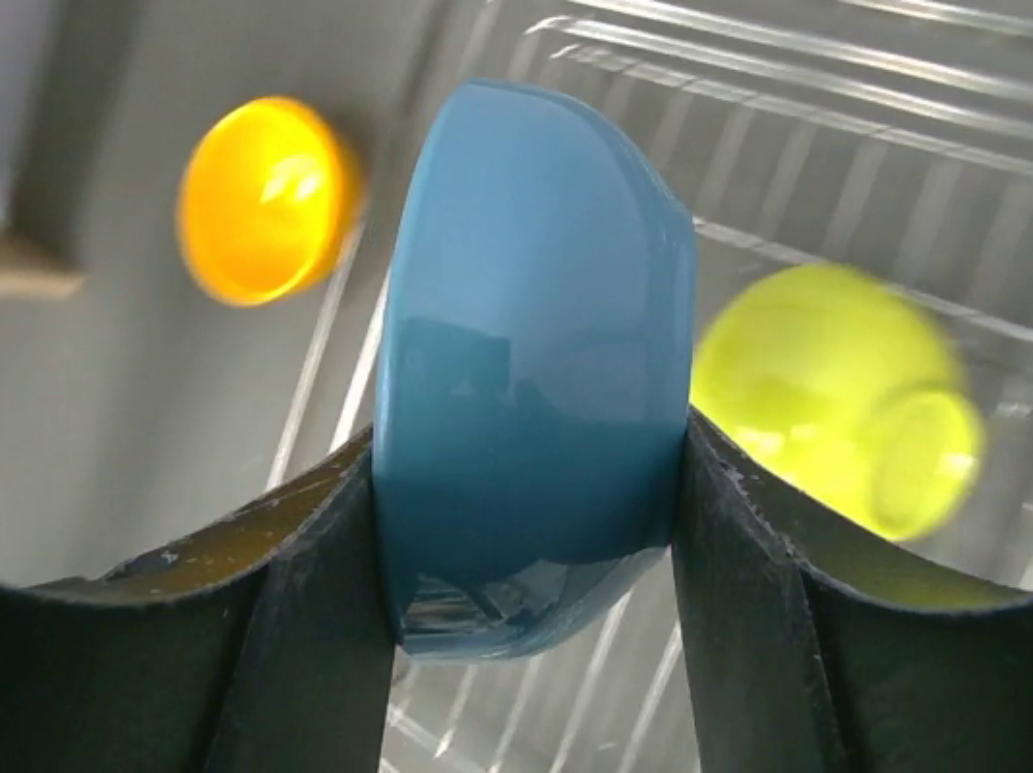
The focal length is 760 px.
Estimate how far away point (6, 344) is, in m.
0.60
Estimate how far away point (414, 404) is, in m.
0.10
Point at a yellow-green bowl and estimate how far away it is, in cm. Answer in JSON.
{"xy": [825, 372], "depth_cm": 24.8}
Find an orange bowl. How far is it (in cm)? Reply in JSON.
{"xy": [271, 194], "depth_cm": 46.0}
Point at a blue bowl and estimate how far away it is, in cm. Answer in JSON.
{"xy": [532, 377], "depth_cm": 10.7}
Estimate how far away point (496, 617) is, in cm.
11.5
